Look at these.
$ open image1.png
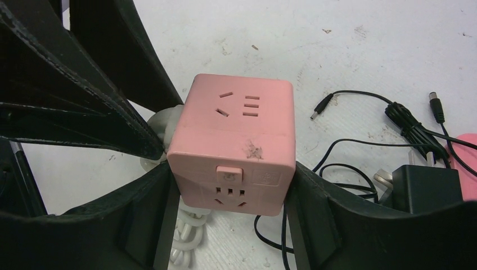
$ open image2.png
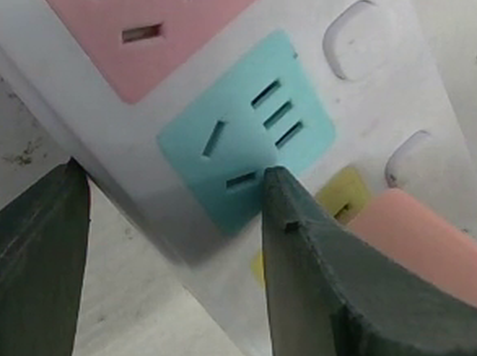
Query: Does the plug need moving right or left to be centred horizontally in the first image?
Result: Left.
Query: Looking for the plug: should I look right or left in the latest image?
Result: Right.
